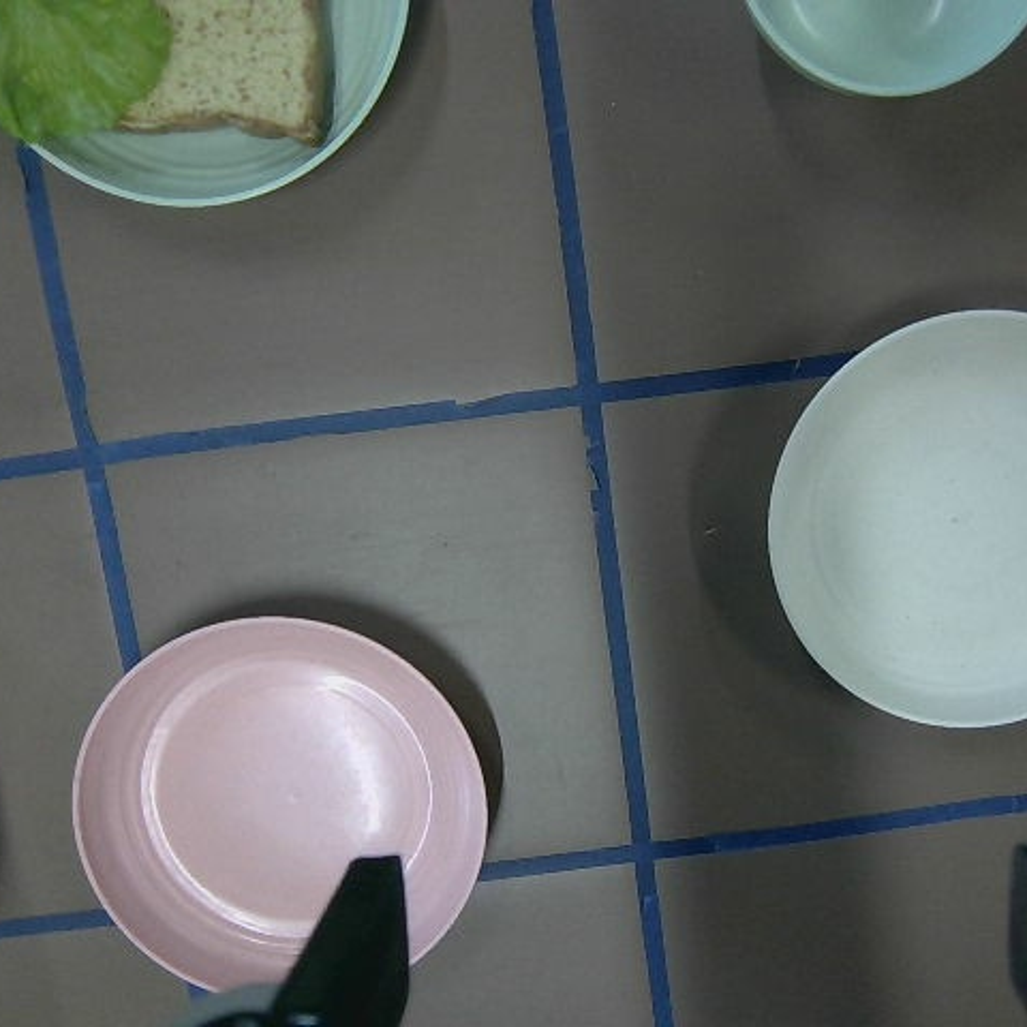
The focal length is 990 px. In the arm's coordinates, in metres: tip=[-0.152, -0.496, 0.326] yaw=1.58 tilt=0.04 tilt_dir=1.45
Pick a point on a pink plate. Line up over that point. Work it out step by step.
Pink plate: pixel (272, 749)
Where the gripper would land: (629, 552)
Offset right in the image ≈ -0.183 m
Offset up in the image ≈ -0.097 m
Image right, in the arm's axes = (cos(yaw), sin(yaw)) = (cos(1.58), sin(1.58)) = (-0.009, 1.000)
Image up, in the arm's axes = (-sin(yaw), cos(yaw)) = (-1.000, -0.009)
Move = offset right × image right + offset up × image up = -0.183 × (-0.009, 1.000) + (-0.097) × (-1.000, -0.009) = (0.099, -0.182) m
New position = tip + move = (-0.152, -0.496) + (0.099, -0.182) = (-0.053, -0.678) m
Length of the move = √(0.099² + (-0.182)²) = 0.207 m
Already lined up (within 0.02 m)? 0.207 ≥ 0.02, so no
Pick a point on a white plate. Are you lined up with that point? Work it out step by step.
White plate: pixel (976, 497)
Where the gripper would land: (629, 552)
Offset right in the image ≈ 0.172 m
Offset up in the image ≈ 0.025 m
Image right, in the arm's axes = (cos(yaw), sin(yaw)) = (cos(1.58), sin(1.58)) = (-0.009, 1.000)
Image up, in the arm's axes = (-sin(yaw), cos(yaw)) = (-1.000, -0.009)
Move = offset right × image right + offset up × image up = 0.172 × (-0.009, 1.000) + 0.025 × (-1.000, -0.009) = (-0.027, 0.172) m
New position = tip + move = (-0.152, -0.496) + (-0.027, 0.172) = (-0.179, -0.324) m
Length of the move = √((-0.027)² + 0.172²) = 0.174 m
Lined up (within 0.02 m)? 0.174 ≥ 0.02, so no
